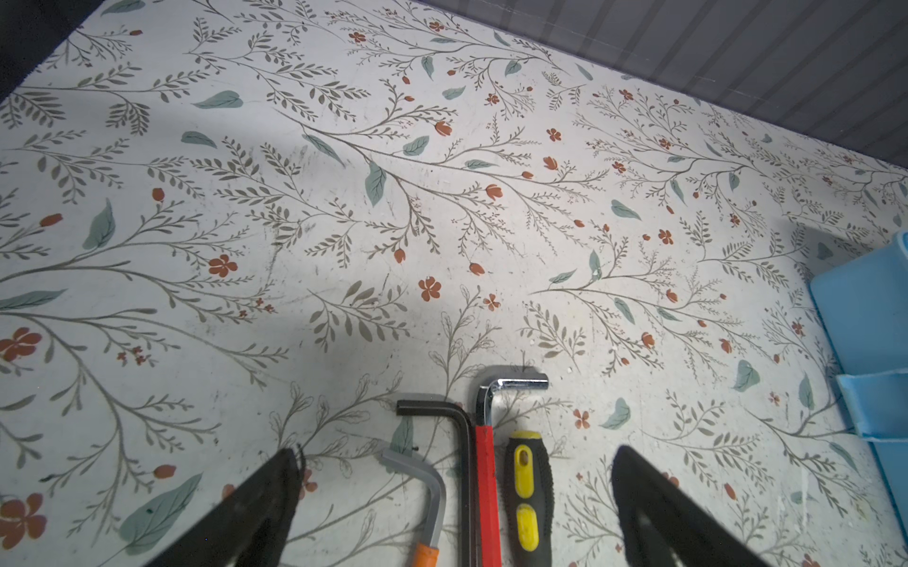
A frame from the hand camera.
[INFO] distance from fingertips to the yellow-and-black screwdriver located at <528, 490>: 0.10m.
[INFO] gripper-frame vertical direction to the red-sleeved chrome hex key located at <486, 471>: Down.
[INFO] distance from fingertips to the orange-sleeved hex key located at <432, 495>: 0.10m.
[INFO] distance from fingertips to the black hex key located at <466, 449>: 0.10m.
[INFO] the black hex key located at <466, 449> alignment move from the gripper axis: 0.01m to the right, then 0.07m down.
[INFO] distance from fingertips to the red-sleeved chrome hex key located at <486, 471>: 0.10m.
